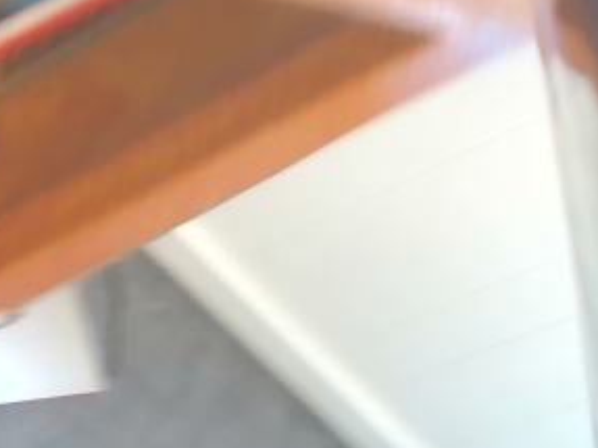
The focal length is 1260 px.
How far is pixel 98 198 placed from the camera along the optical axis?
0.459 meters

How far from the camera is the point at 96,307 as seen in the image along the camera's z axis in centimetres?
179.2

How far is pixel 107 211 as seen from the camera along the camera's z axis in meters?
0.456

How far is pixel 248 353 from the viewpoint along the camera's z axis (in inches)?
78.13

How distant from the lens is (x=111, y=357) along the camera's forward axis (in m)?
1.764

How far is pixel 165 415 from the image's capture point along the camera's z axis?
180.1cm

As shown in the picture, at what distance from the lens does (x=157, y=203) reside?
1.471 ft

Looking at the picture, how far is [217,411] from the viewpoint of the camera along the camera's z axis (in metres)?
1.887

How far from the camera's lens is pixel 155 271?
6.254 ft
